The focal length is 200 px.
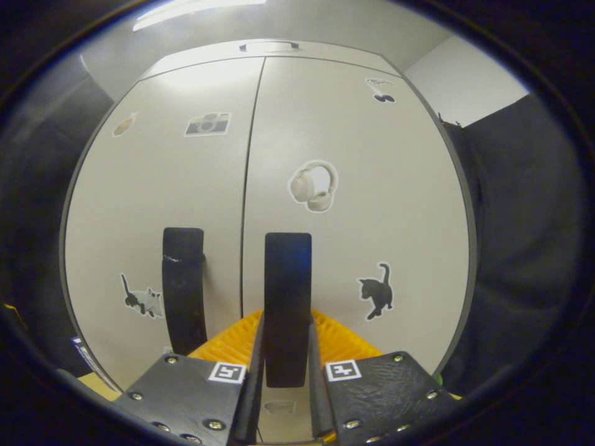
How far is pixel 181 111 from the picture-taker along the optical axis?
13.1 centimetres

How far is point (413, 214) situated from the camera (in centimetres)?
12.7

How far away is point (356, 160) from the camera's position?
0.431 ft

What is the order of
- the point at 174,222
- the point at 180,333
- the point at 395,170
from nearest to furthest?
the point at 180,333 < the point at 174,222 < the point at 395,170

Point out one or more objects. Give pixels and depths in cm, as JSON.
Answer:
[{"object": "beige double-door shoe cabinet", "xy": [375, 186], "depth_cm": 12.8}]

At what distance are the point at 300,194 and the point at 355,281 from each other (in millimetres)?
69

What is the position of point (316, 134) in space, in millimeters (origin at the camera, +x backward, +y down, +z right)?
(-134, -75, 15)

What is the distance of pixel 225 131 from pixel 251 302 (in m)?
0.137

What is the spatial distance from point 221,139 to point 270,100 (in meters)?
0.063

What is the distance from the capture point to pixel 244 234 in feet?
0.366

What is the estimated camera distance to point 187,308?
7.9 centimetres

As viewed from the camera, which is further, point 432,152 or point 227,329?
point 432,152

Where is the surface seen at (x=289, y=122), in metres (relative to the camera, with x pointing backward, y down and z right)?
(-0.134, -0.088, -0.005)

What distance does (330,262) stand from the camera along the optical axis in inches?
4.44

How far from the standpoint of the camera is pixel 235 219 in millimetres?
113

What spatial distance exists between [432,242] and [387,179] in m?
0.064

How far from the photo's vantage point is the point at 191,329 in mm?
77

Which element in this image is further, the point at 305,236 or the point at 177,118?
the point at 177,118
